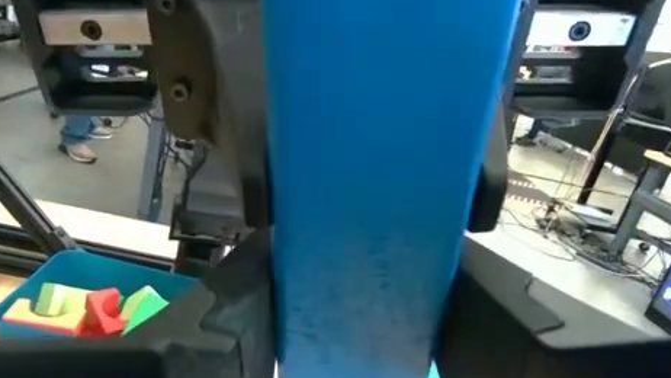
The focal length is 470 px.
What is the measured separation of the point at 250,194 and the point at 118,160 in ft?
10.372

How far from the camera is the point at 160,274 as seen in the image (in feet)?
1.613

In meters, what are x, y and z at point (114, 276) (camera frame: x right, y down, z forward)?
(-0.236, 0.093, 0.484)

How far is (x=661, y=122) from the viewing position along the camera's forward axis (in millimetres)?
3467

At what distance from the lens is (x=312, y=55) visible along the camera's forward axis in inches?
2.40

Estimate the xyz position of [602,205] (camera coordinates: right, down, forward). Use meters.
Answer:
(2.233, 0.133, 4.149)

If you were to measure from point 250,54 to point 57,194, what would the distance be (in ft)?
8.701

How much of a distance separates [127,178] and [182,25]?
2844 mm

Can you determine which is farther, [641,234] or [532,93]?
[641,234]

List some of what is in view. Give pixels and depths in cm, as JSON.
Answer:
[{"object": "block", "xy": [378, 156], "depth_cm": 6.9}]

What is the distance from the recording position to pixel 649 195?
3309 millimetres

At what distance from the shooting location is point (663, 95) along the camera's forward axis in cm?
346.3

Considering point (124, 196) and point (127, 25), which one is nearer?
point (127, 25)

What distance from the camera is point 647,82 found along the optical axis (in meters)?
3.543

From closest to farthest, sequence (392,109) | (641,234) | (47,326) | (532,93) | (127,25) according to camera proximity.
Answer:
(392,109) → (127,25) → (532,93) → (47,326) → (641,234)

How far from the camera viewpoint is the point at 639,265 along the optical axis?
347.9cm

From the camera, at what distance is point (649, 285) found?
3.240 metres
